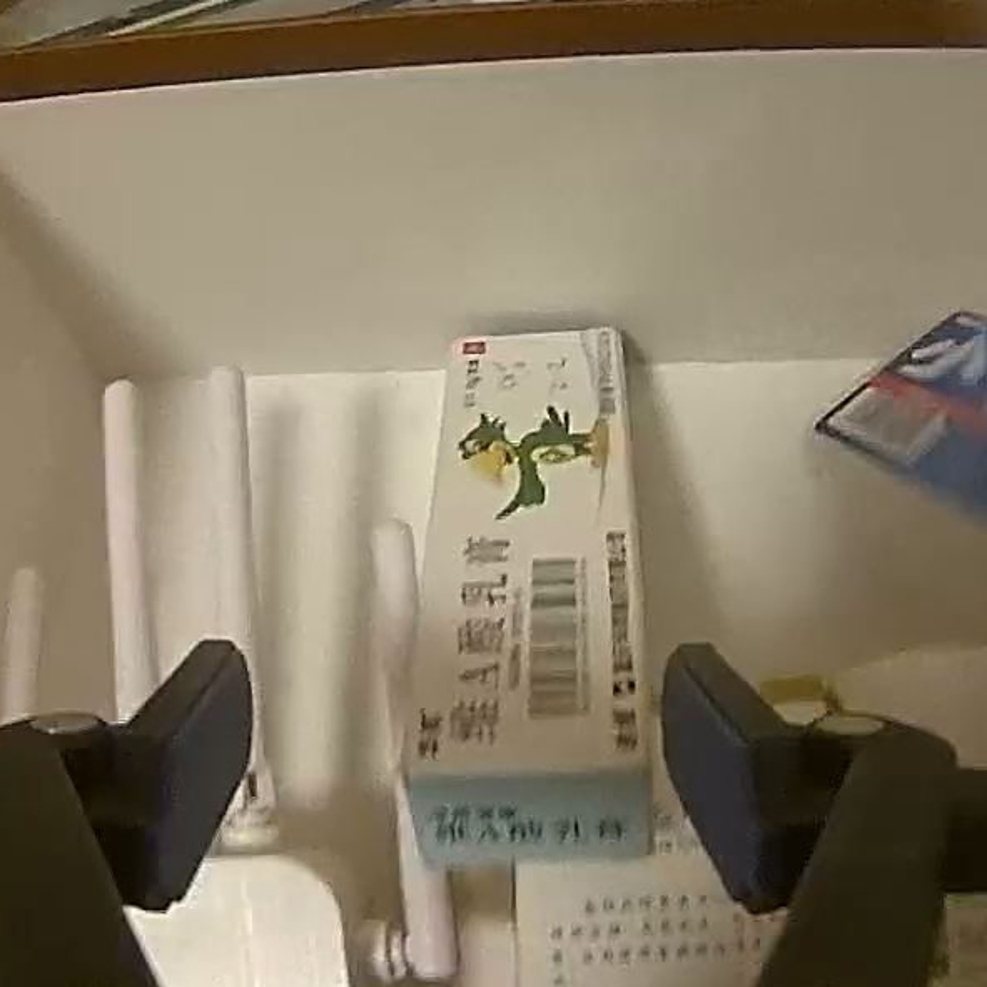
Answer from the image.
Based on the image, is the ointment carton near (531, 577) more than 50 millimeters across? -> no
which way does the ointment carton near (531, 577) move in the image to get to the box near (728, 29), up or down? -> up
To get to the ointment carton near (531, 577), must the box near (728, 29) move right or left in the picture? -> left
